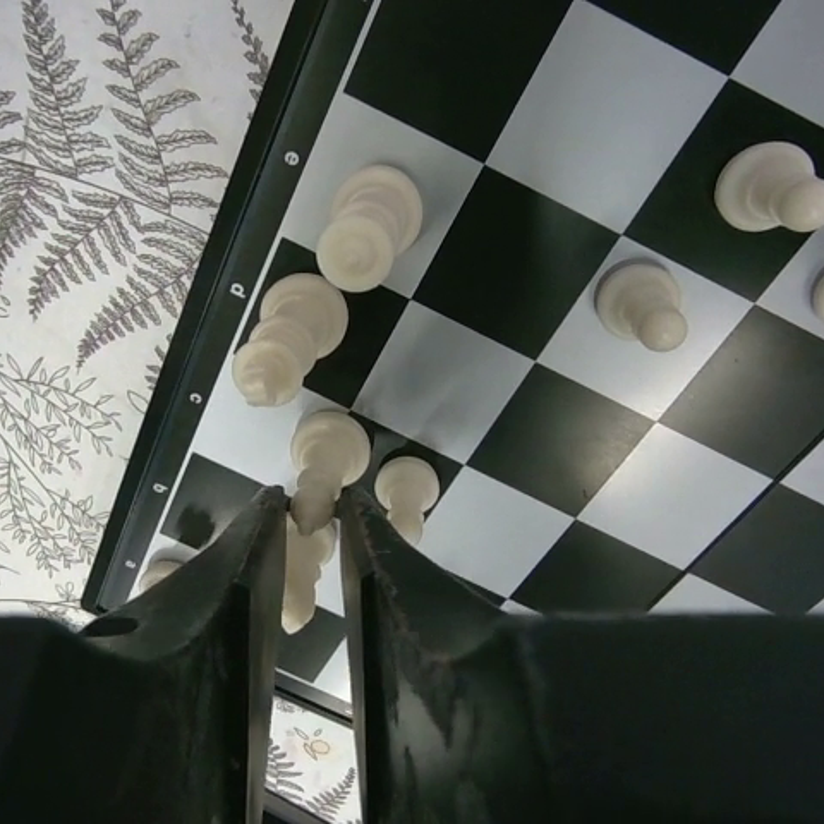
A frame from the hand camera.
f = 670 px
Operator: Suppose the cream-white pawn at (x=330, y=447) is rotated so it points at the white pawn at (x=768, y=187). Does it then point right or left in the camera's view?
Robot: right
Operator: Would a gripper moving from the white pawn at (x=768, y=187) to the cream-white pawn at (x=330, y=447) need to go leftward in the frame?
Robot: yes
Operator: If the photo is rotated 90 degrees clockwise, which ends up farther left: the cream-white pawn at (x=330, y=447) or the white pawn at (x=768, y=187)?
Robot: the cream-white pawn
